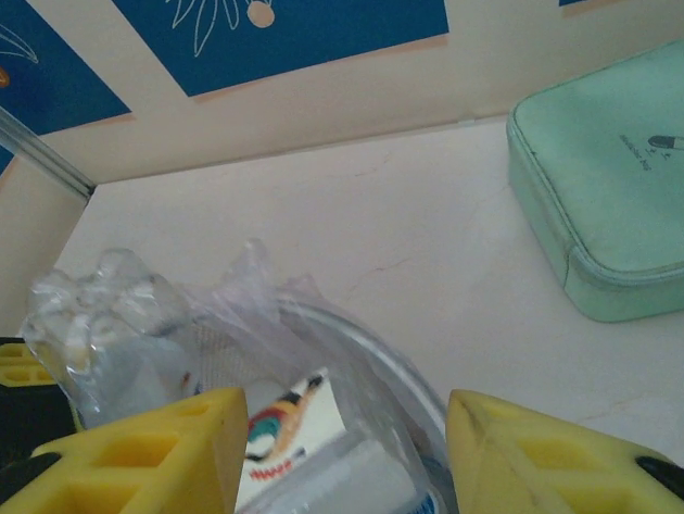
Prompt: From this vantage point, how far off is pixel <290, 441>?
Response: I'd say 17.1 cm.

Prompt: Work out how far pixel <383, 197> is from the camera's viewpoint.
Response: Depth: 60.1 cm.

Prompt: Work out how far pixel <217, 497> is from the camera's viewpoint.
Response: Around 7.5 cm.

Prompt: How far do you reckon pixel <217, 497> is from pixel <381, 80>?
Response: Best guess: 61.4 cm.

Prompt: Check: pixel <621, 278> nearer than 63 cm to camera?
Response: Yes

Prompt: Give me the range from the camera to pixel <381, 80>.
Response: I'd say 60.8 cm.

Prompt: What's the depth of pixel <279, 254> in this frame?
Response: 61.6 cm or so.

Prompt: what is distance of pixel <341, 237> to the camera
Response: Around 59.2 cm.

